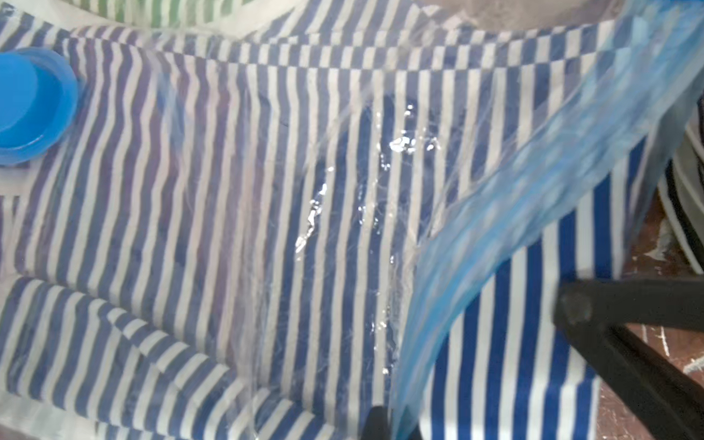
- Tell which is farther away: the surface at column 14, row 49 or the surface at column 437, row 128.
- The surface at column 14, row 49.
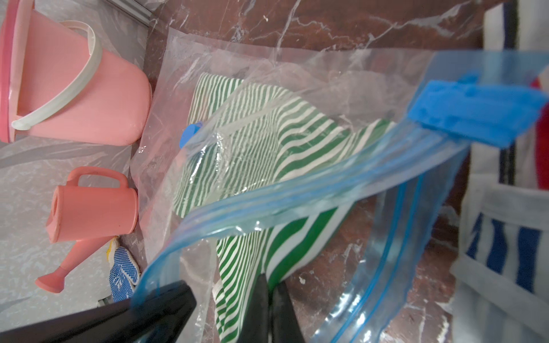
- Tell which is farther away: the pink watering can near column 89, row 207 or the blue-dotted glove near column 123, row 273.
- The blue-dotted glove.
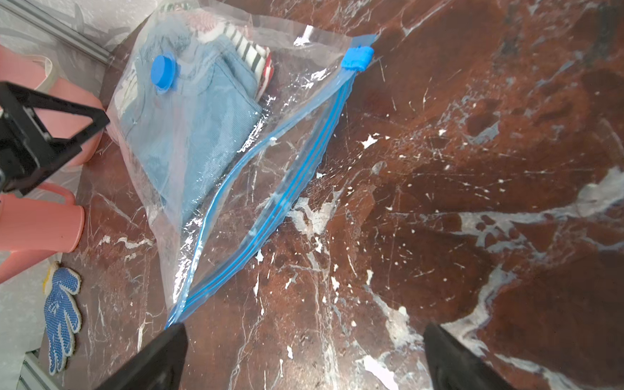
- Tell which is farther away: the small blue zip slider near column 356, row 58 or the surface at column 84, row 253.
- The surface at column 84, row 253.
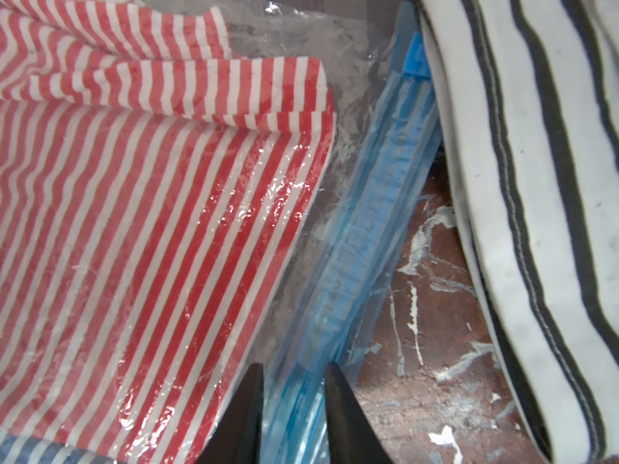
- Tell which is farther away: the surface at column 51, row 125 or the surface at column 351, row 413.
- The surface at column 51, row 125.
